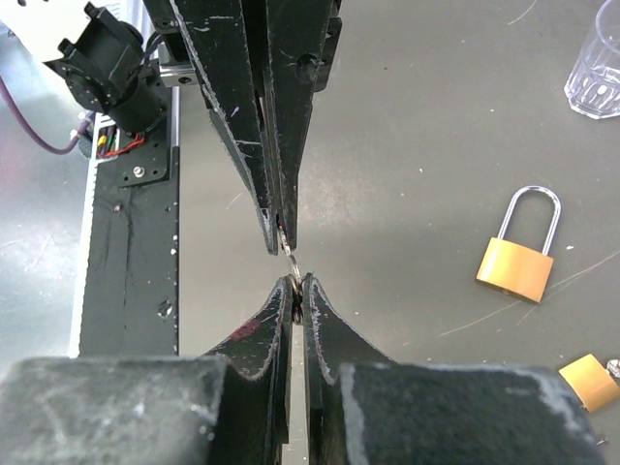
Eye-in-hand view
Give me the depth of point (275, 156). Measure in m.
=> 0.146 meters
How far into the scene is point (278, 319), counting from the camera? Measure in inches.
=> 4.0 inches
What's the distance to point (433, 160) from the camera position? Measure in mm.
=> 414 millimeters
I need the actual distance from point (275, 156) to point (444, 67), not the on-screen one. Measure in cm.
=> 39.0 centimeters
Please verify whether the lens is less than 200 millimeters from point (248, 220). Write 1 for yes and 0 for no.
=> 0
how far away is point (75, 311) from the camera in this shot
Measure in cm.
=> 43.5 centimeters
